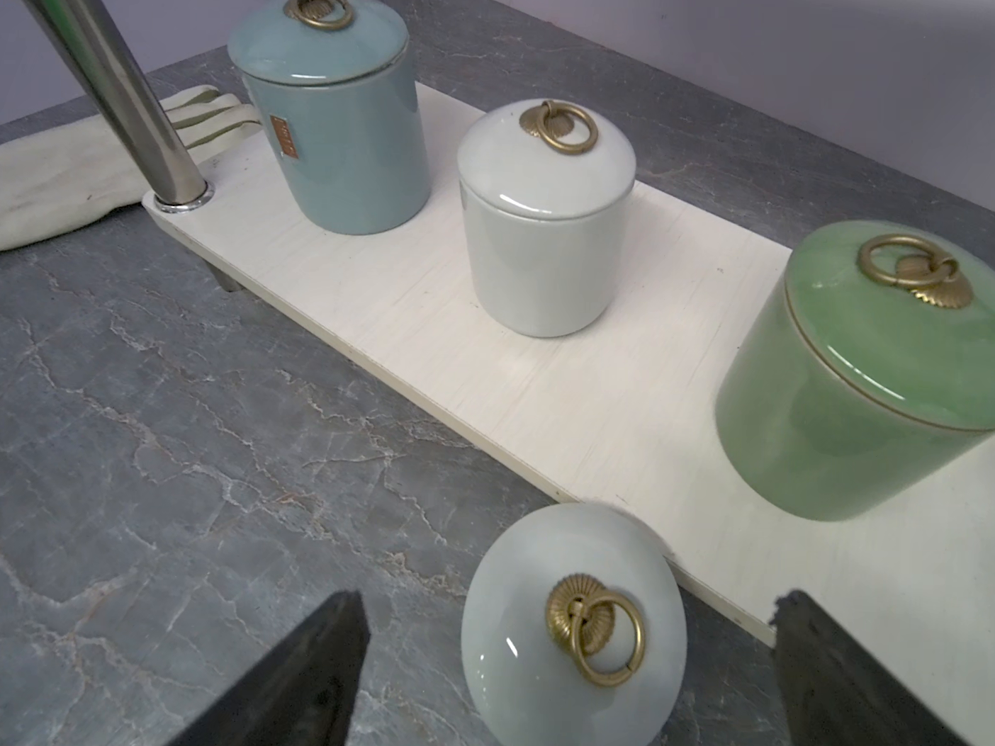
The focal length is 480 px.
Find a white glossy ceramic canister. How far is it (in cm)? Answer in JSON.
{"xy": [543, 159], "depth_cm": 18.3}
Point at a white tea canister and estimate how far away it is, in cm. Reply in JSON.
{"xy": [571, 622], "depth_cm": 14.5}
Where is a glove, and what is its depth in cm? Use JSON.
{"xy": [9, 217], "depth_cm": 33.1}
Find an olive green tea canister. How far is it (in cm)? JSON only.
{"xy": [893, 359], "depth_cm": 13.7}
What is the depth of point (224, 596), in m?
0.225
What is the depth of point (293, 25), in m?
0.211
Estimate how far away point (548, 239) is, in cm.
18.8
